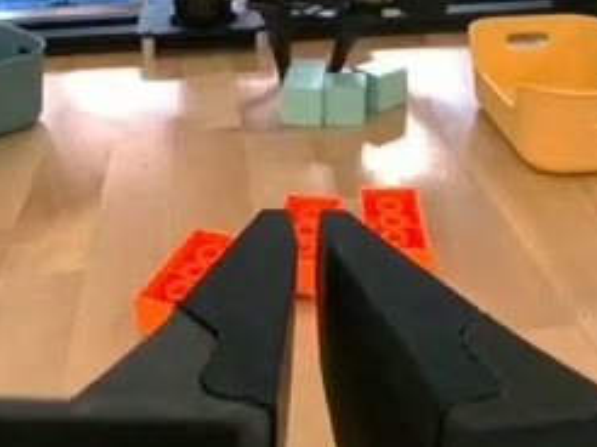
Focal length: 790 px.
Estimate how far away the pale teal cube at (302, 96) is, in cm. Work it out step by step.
Physical span ~ 4.8 cm
Edges: (300, 125), (305, 62)
Span in the image = sqrt((305 - 300)**2 + (125 - 62)**2) = 63 px
Depth = focal length * physical span / span in the image = 790 * 4.8 / 63 = 60.2 cm
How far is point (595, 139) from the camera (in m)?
0.483
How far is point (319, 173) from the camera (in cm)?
51.4
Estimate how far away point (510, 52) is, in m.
0.599
